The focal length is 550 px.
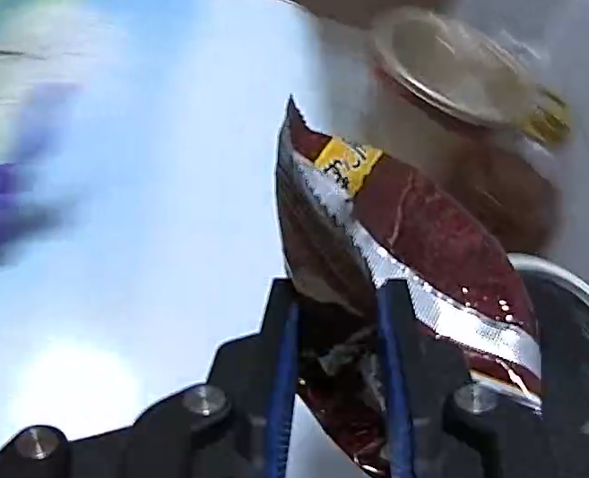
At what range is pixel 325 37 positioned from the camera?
118.0 centimetres

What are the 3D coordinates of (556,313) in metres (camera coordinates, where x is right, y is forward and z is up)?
(0.313, 0.612, -0.100)

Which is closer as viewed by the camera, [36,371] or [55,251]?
[36,371]

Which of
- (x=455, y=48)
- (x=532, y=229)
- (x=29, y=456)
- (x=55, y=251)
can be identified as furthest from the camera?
(x=455, y=48)

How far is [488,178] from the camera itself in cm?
73.1

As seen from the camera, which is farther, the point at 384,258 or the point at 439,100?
the point at 439,100

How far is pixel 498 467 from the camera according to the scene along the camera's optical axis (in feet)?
0.218

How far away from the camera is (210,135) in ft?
1.048

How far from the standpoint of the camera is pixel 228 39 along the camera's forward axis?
0.378 metres

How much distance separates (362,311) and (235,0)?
0.369 meters

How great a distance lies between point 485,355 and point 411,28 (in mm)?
843

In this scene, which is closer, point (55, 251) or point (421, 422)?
point (421, 422)

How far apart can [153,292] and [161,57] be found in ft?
0.583

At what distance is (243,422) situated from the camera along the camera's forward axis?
0.082m

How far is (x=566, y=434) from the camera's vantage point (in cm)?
7.5

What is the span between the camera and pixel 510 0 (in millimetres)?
875

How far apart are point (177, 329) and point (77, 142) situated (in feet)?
0.412

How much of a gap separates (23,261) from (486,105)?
0.764 m

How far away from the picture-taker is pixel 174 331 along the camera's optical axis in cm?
24.2

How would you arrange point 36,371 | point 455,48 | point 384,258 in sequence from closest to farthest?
point 384,258 → point 36,371 → point 455,48

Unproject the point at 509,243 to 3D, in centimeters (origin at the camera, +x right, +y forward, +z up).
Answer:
(30.5, 74.6, -1.2)

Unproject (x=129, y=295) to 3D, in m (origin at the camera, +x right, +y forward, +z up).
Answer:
(-0.076, 0.247, -0.028)

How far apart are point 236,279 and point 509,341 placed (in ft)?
0.526
